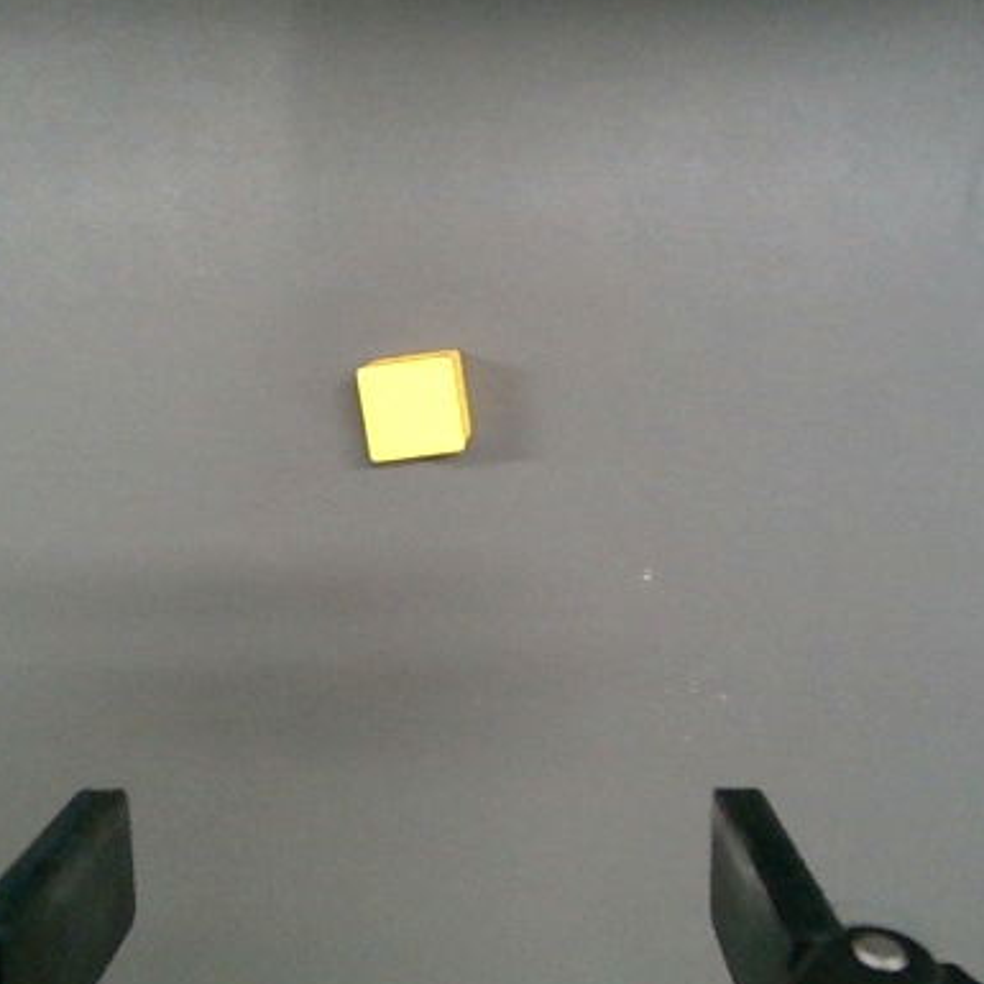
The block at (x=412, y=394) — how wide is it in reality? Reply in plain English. A grasp on the block at (x=412, y=394) requires a jaw opening of about 0.053 meters.
